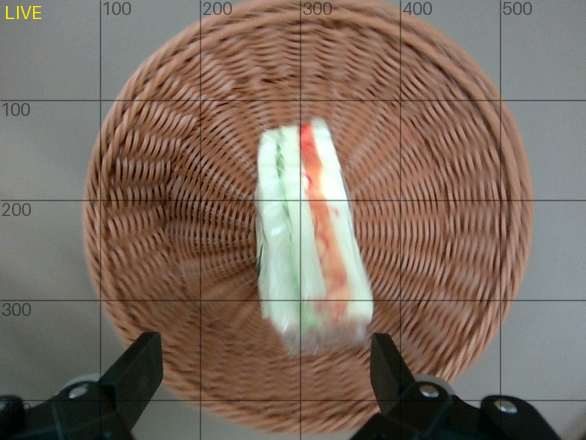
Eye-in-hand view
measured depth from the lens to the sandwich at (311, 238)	7.1 in.
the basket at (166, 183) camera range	10.5 in.
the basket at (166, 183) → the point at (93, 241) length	2.6 in.
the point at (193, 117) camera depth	10.0 in.
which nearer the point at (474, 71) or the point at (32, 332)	The point at (474, 71).
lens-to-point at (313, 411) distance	10.2 in.
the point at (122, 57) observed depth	10.4 in.
